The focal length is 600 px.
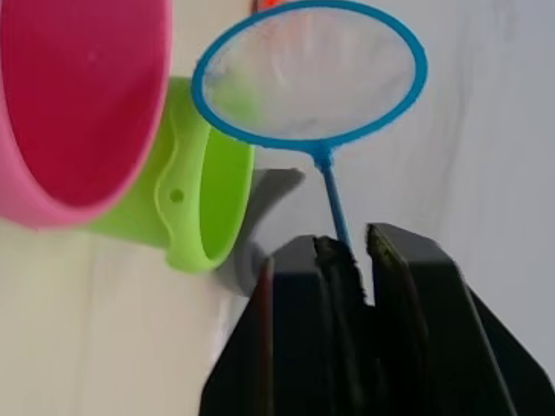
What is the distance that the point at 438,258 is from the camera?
72 mm

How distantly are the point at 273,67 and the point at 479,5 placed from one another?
0.563 metres

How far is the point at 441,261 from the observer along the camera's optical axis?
71mm

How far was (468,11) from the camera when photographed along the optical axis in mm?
685

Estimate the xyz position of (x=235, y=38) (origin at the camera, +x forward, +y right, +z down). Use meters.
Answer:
(0.205, -0.014, -0.057)

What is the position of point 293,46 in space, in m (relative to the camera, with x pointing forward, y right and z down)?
(0.204, 0.005, -0.054)

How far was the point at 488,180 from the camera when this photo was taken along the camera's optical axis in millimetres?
695

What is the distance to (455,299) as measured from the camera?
6.6 centimetres

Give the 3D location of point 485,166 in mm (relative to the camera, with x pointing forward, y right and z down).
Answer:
(695, 242, -47)

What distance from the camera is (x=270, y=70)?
202 millimetres

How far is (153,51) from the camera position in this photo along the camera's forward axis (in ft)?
0.710

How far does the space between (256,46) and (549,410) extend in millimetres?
167

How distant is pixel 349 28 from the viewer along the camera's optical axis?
205 millimetres

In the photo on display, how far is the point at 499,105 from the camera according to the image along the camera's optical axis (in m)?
0.688

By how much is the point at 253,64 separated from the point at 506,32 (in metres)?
0.569
